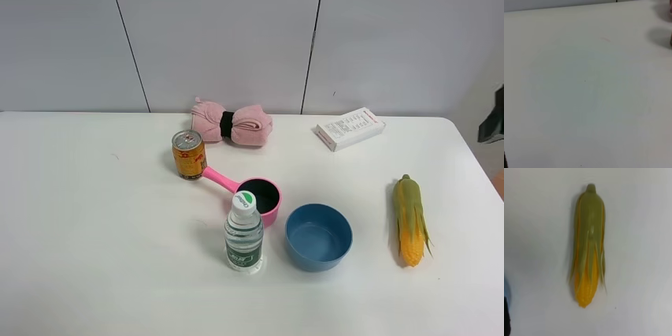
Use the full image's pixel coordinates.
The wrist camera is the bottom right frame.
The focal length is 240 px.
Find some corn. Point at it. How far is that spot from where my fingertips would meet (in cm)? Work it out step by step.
Where the fingertips would meet: pixel (601, 313), depth: about 12.0 cm
Corn: pixel (588, 241), depth: about 36.9 cm
Ahead = object depth - fingertip depth = 36.9 - 12.0 = 24.9 cm
Right of the fingertips: about -1.5 cm
Down from the fingertips: about -4.8 cm
Distance = sqrt(ahead^2 + right^2 + down^2) = sqrt(24.9^2 + (-1.5)^2 + (-4.8)^2) = 25.4 cm
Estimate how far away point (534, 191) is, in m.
0.421
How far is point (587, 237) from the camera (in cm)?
37.1
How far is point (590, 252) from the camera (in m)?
0.365
